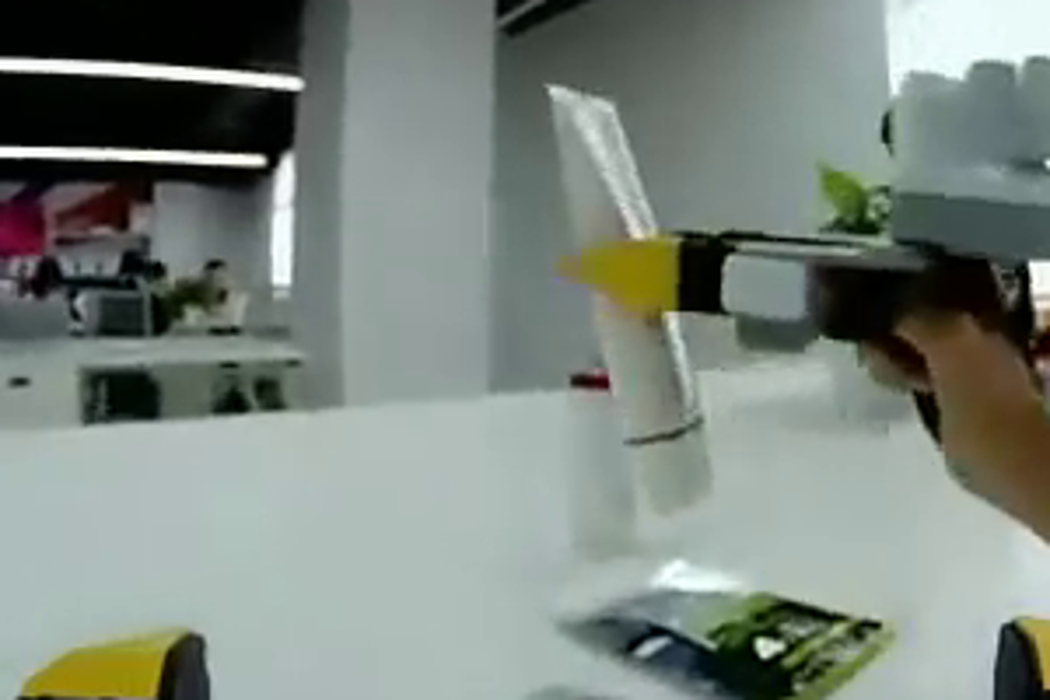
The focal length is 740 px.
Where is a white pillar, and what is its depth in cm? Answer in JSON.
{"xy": [400, 12], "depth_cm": 293.0}
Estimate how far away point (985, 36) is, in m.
2.155
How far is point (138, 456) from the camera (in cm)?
68.1
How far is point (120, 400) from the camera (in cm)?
322.5
